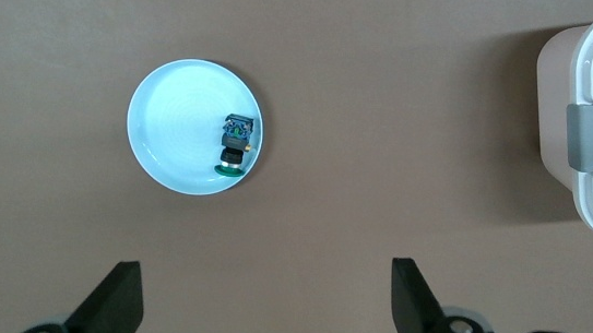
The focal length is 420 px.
Query: sideways offset the white container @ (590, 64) vs gripper
A rough figure will do.
Result: Best guess: 28 cm to the right.
Query: sideways offset the blue plate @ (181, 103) vs gripper
A rough figure will do.
Result: Best guess: 15 cm to the left.
Query: Tell me whether the jaws would still fall short of the white container once pushed 40 cm along their axis.
Result: No.
Query: In the hand cam, gripper up or down to aim squarely at the white container?
Result: Camera frame says up.
